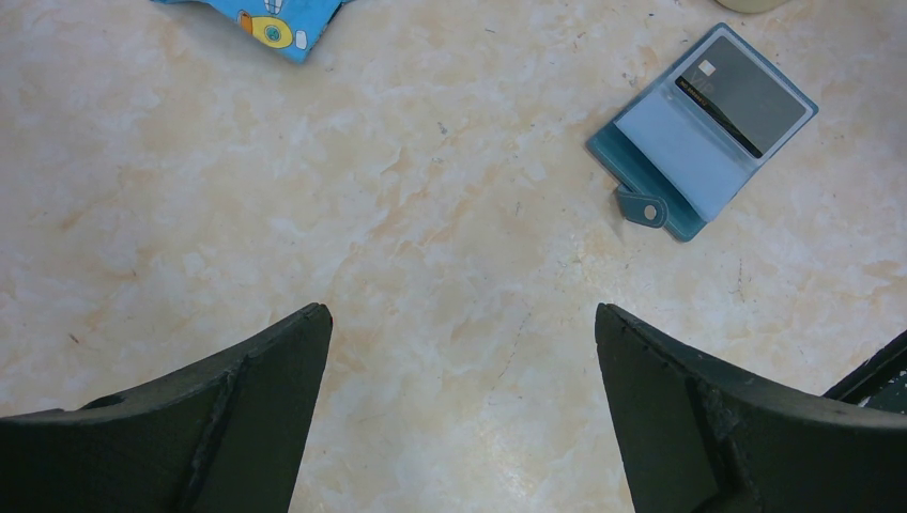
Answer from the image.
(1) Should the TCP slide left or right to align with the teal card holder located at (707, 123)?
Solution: right
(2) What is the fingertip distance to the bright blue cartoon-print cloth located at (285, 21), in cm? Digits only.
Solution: 28.6
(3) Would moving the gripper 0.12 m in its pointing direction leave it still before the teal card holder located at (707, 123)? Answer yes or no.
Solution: Yes.
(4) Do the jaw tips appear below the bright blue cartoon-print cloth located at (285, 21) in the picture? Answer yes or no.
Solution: Yes.
